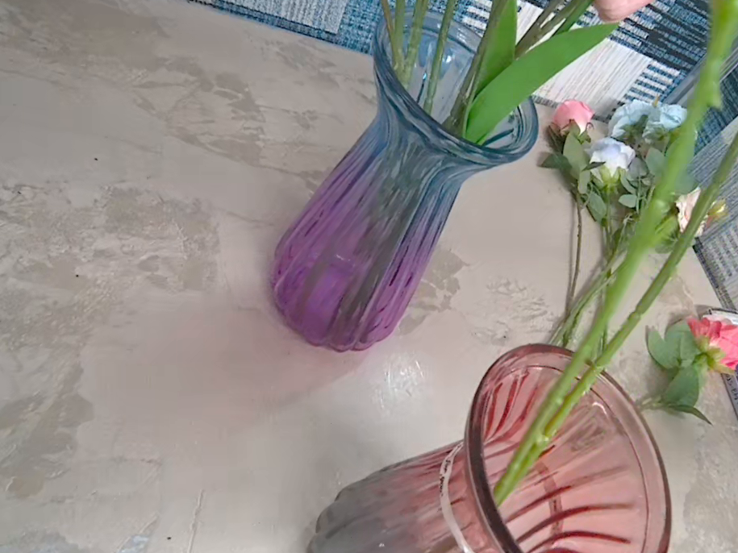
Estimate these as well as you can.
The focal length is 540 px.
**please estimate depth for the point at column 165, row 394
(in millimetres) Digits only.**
379

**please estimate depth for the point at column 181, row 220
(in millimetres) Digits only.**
454

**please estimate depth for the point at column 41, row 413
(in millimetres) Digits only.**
352

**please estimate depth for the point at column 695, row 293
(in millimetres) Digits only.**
693

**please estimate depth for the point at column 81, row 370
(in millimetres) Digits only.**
372

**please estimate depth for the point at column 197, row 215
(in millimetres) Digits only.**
461

